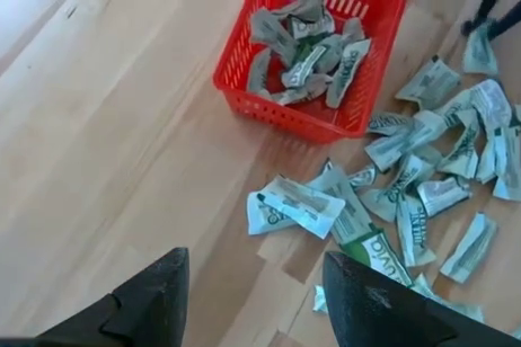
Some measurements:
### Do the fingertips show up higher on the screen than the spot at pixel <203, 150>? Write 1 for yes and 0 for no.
0

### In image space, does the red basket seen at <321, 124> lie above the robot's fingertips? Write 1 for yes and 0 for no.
1

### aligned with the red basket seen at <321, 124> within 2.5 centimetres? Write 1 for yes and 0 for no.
0

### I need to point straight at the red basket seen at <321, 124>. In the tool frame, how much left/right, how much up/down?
5.4 centimetres right, then 2.2 centimetres up

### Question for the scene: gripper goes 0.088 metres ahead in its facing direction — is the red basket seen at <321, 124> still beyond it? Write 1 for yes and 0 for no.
1

